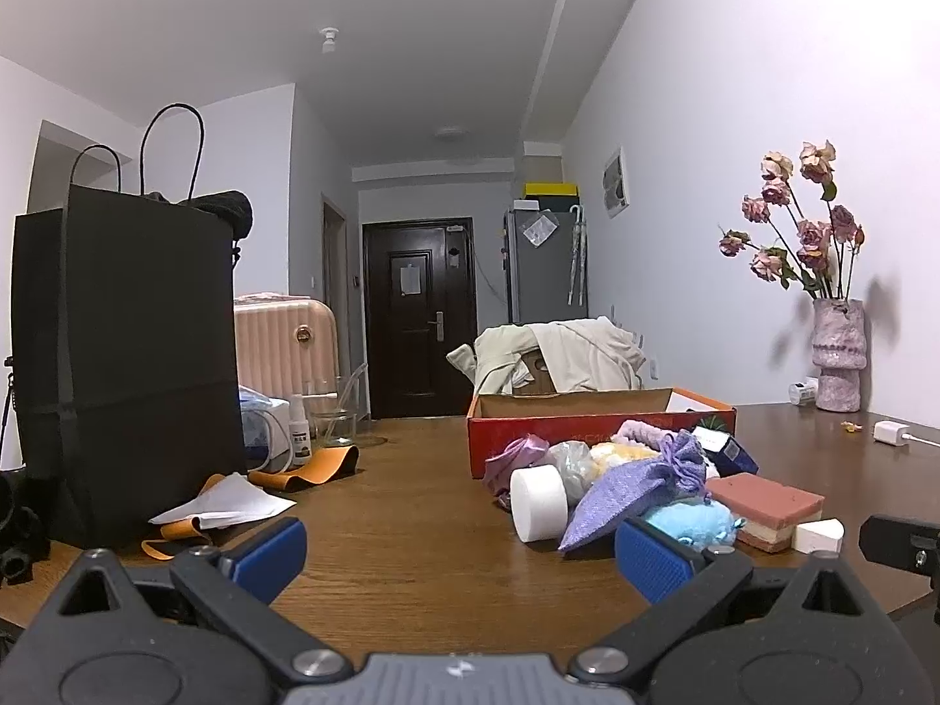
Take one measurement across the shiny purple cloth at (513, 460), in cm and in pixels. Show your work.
Actual span ≈ 7.0 cm
Endpoints: (485, 486), (539, 437)
Span in pixels = √((539 - 485)² + (486 - 437)²) = 73 px
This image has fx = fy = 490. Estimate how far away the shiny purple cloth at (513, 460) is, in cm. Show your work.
Distance = focal length × actual span / span in pixels = 490 × 7.0 / 73 = 47.0 cm
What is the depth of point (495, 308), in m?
4.997
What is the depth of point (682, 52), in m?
1.357
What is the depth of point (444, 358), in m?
5.076
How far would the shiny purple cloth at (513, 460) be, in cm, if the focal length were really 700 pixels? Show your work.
Distance = focal length × actual span / span in pixels = 700 × 7.0 / 73 = 67.1 cm
